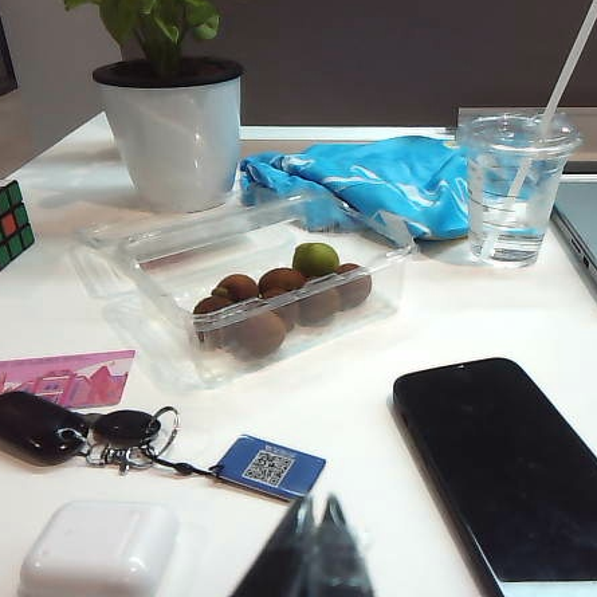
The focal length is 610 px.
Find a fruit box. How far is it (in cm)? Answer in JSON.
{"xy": [169, 260], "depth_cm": 51.2}
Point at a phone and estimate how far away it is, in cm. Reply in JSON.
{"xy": [548, 526], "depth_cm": 27.1}
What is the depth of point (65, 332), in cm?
41.8
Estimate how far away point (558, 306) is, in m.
0.451
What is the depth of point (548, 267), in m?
0.505
